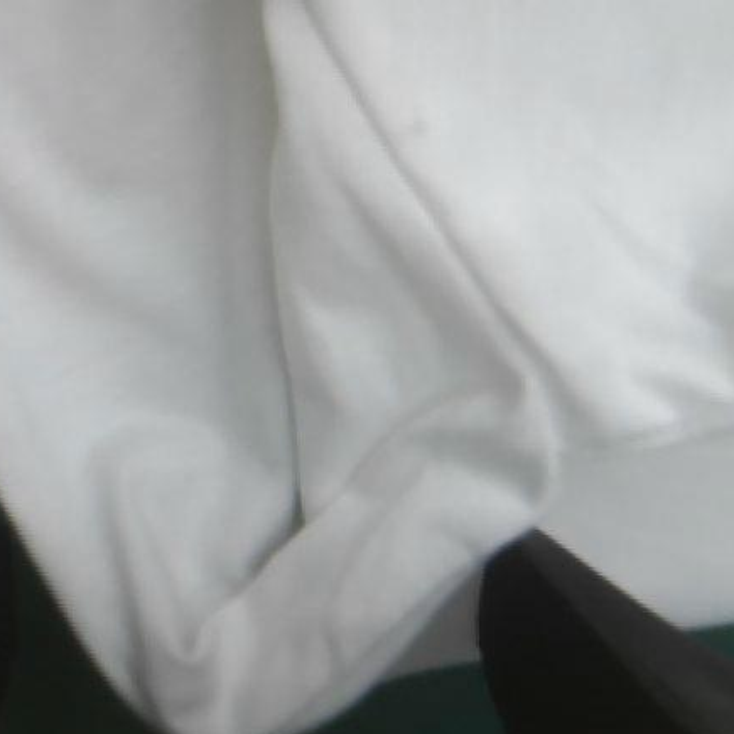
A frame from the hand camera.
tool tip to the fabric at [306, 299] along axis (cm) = 0.7
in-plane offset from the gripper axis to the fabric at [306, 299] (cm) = right 0.7; up 4.0
